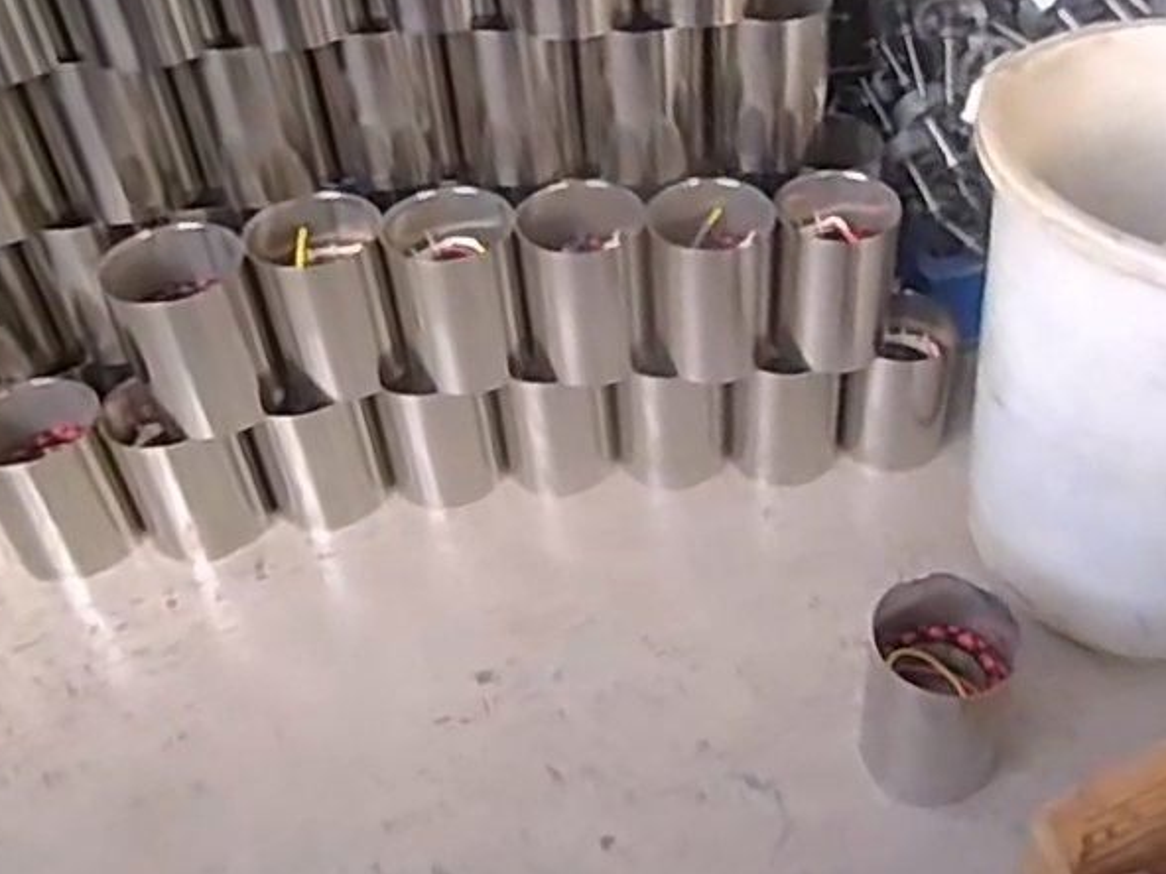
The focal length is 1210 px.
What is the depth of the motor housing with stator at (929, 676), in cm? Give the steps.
Edge pixels: (953, 574), (920, 808)
Physical size: about 20.1 cm
Size in pixels = sqrt((953 - 920)^2 + (808 - 574)^2) = 236 px
Distance = focal length * physical size / size in pixels = 1210 * 20.1 / 236 = 103.1 cm
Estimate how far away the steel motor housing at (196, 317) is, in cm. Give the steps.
Edge pixels: (163, 224), (217, 438)
Physical size: about 20.8 cm
Size in pixels = sqrt((217 - 163)^2 + (438 - 224)^2) = 221 px
Distance = focal length * physical size / size in pixels = 1210 * 20.8 / 221 = 113.9 cm
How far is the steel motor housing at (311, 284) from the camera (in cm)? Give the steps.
Edge pixels: (309, 195), (336, 402)
Physical size: about 20.5 cm
Size in pixels = sqrt((336 - 309)^2 + (402 - 195)^2) = 209 px
Distance = focal length * physical size / size in pixels = 1210 * 20.5 / 209 = 118.7 cm
